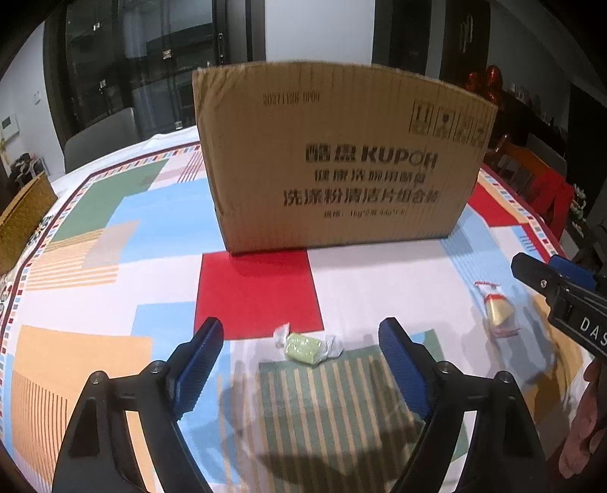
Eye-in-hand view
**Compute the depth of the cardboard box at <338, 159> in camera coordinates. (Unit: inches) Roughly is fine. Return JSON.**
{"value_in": 6}

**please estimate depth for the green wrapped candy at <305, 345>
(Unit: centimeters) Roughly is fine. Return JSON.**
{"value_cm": 15}

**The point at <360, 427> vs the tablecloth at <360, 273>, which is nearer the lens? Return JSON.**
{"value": "point at <360, 427>"}

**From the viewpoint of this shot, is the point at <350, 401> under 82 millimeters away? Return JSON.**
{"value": false}

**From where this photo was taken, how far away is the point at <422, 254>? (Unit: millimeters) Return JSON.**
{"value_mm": 207}

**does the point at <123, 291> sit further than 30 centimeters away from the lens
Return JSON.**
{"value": false}

